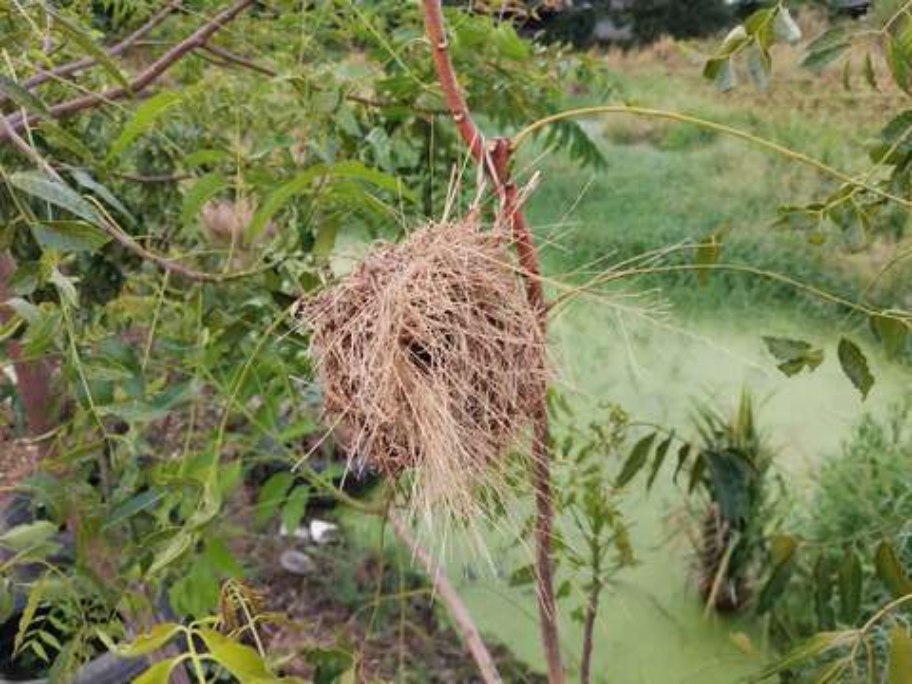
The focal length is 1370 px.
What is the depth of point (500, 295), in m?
0.908
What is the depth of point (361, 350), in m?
0.909
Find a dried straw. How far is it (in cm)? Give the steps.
Pixel: (432, 363)
Opposite edges: (428, 227), (436, 512)
Apparent size = sqrt((436 - 428)**2 + (512 - 227)**2) = 285 px
Actual size ~ 18.8 cm
Depth = focal length * actual size / apparent size = 1370 * 18.8 / 285 = 90.4 cm
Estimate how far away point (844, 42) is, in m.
0.994
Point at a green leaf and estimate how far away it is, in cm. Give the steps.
Pixel: (54, 194)
Opposite edges: (14, 173), (97, 215)
Apparent size = sqrt((97 - 14)**2 + (215 - 173)**2) = 93 px
Actual size ~ 5.4 cm
Depth = focal length * actual size / apparent size = 1370 * 5.4 / 93 = 79.5 cm
